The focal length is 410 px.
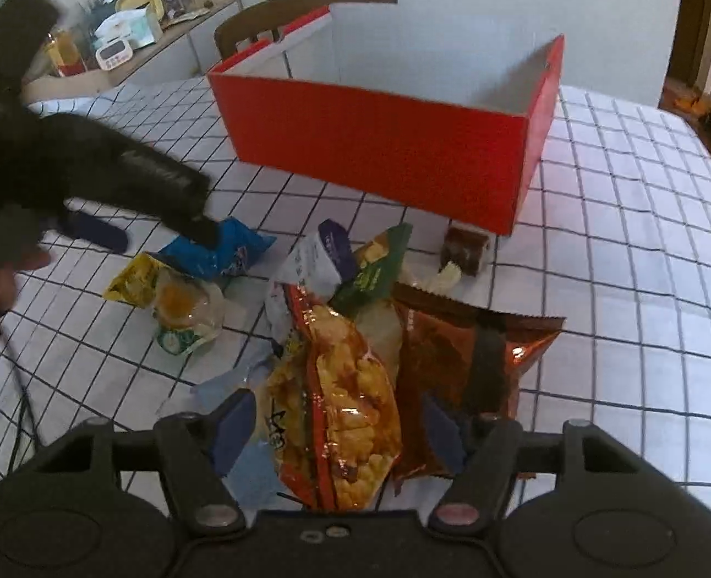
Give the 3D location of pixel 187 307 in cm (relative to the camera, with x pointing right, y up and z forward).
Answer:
(-11.0, -1.2, 25.5)

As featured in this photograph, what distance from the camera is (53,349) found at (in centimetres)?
28.4

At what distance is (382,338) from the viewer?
0.20 meters

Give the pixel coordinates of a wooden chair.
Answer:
(304, 10)

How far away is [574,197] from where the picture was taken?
1.036ft

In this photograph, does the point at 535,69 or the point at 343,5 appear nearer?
the point at 535,69

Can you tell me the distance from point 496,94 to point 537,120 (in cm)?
17.7

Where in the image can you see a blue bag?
[221,257]

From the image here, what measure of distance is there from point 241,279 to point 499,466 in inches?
10.36

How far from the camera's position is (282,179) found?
36.9cm

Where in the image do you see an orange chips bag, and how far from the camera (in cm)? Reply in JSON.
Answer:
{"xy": [342, 395], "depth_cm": 15.6}

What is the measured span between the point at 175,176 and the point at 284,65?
11.76 inches

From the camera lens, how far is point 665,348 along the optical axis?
0.731ft

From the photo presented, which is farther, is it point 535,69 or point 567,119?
point 567,119

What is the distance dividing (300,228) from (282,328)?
0.11 m

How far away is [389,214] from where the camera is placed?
0.32 metres

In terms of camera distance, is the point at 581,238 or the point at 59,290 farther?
the point at 59,290

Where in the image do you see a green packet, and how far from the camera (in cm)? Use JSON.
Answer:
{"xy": [375, 268], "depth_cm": 21.7}

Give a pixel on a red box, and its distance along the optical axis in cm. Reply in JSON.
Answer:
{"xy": [375, 142], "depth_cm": 27.7}

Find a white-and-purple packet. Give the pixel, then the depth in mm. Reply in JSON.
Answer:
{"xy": [317, 257], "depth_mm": 242}

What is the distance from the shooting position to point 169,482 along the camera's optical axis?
61mm

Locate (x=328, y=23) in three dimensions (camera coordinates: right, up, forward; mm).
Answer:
(-27, 308, 402)

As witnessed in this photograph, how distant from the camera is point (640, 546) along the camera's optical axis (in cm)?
4.1
